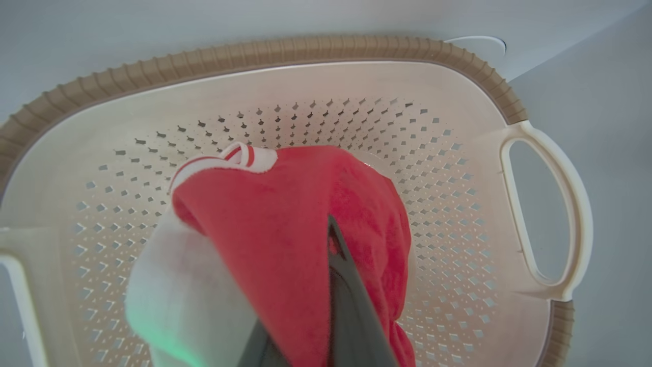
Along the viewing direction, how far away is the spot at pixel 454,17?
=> around 135 mm
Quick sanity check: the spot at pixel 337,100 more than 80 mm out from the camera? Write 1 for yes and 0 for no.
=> 1
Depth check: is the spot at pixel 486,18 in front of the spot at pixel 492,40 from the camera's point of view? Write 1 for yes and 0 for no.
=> 1
